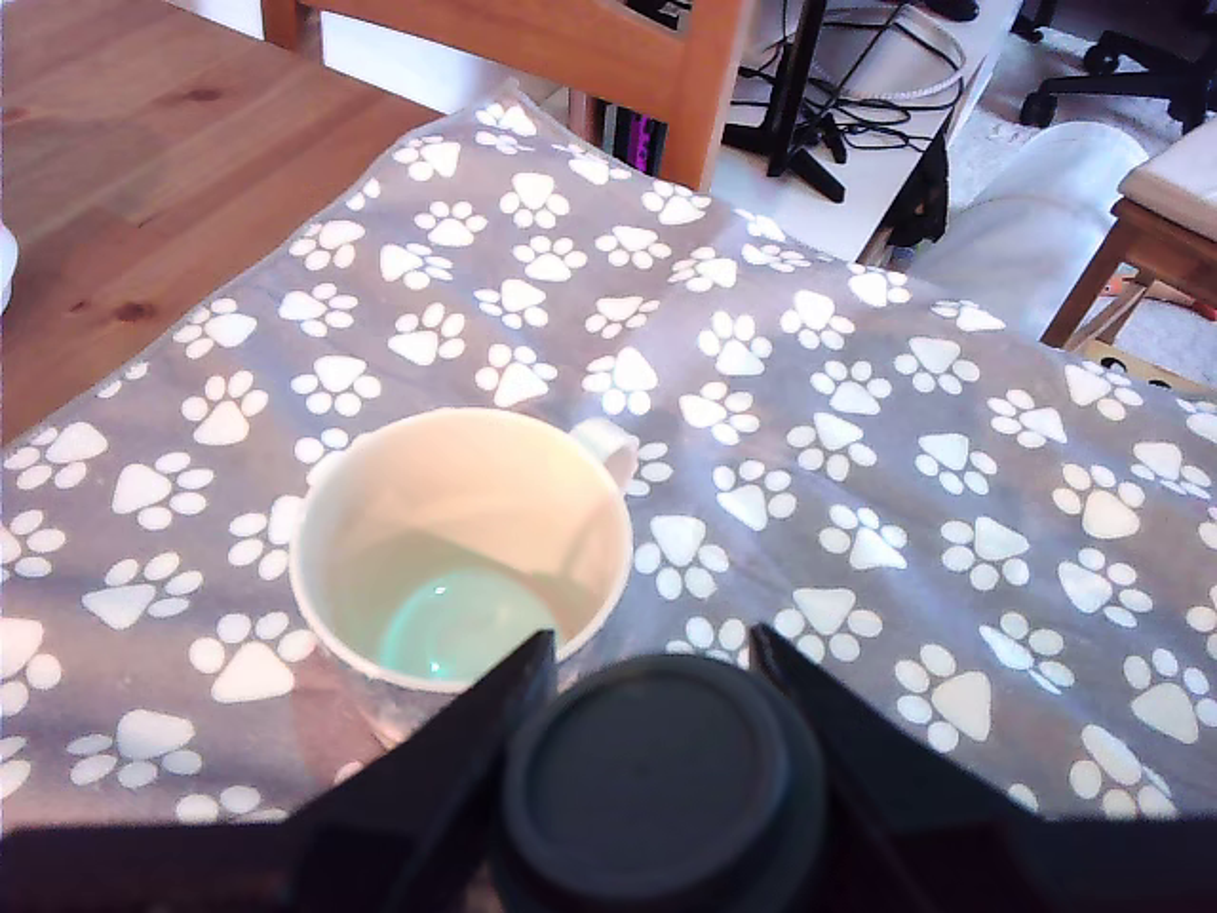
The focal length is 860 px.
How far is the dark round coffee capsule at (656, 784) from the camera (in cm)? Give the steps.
Physical span ≈ 3.2 cm
Edge pixels: (504, 784), (824, 784)
Apparent span = 824 - 504 = 320 px
Distance = focal length × physical span / apparent span = 860 × 3.2 / 320 = 8.6 cm
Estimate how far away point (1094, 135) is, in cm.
143.2
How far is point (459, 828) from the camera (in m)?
0.09
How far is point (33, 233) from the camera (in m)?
0.39
